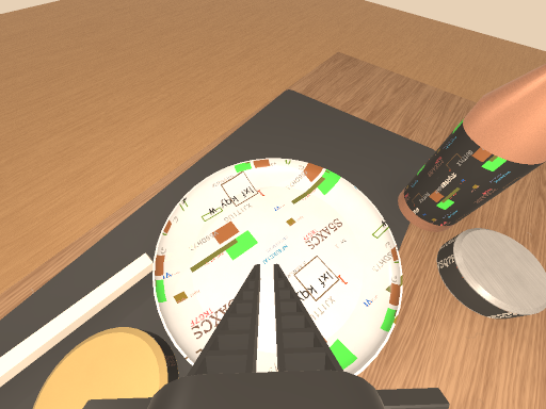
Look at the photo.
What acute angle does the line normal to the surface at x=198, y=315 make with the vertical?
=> 22 degrees
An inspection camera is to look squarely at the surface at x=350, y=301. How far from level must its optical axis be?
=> 90 degrees
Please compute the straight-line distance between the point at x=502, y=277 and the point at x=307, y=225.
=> 7 inches
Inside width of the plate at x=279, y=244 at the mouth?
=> 9 inches
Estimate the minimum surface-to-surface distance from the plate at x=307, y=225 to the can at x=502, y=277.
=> 2 inches
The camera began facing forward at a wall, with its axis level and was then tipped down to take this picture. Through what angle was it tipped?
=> 56 degrees
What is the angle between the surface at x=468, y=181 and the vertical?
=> 0 degrees
